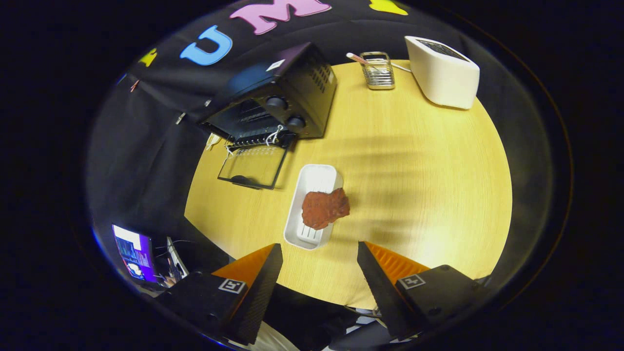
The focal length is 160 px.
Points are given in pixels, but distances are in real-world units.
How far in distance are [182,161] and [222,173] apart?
0.726 meters

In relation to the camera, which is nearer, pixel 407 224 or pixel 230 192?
pixel 407 224

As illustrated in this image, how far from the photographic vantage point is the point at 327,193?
0.254 meters

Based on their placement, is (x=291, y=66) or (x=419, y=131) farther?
(x=419, y=131)

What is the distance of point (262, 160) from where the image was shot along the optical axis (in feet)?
1.333

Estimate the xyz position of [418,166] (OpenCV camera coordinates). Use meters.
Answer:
(0.176, -0.030, 0.236)

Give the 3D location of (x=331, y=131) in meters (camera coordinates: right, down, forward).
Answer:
(0.034, -0.130, 0.344)

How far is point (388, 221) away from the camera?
0.235 metres

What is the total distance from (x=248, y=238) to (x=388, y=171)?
0.371 meters

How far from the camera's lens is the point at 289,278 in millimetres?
280

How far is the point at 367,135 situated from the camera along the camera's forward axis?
0.988 ft

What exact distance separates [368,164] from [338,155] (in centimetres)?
6.7

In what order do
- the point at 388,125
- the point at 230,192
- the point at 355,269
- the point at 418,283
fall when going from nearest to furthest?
the point at 418,283, the point at 355,269, the point at 388,125, the point at 230,192

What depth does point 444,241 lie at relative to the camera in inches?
6.93

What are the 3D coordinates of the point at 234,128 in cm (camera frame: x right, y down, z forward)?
(-26.4, -19.8, 44.2)

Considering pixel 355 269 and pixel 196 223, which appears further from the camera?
pixel 196 223

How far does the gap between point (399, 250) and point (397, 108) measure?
32.4 cm

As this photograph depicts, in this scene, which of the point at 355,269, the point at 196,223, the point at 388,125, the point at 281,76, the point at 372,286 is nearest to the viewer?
the point at 372,286

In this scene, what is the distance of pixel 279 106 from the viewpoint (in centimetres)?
22.9

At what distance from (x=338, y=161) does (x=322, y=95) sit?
0.177m

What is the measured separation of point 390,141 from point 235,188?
433 millimetres

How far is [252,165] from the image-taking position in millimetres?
422

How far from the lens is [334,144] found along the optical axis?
33.1 centimetres
